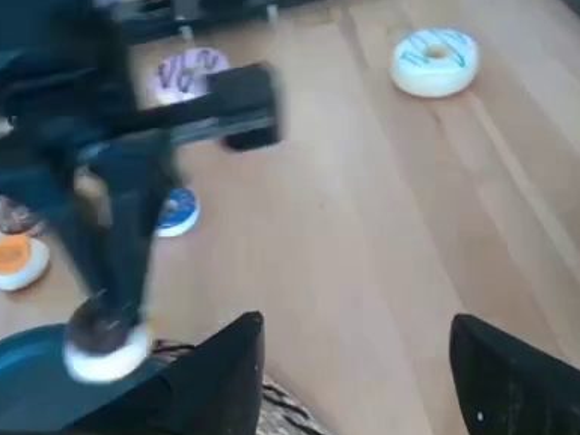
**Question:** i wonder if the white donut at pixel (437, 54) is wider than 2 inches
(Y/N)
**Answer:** Y

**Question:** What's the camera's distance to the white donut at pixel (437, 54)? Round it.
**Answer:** 18 inches

